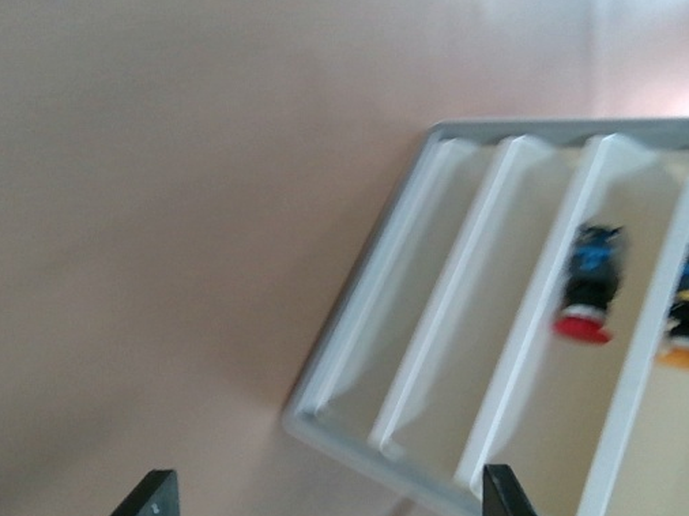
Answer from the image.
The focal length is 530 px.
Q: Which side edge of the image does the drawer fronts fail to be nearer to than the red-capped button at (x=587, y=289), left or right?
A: right
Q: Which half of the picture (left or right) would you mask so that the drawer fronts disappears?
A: right
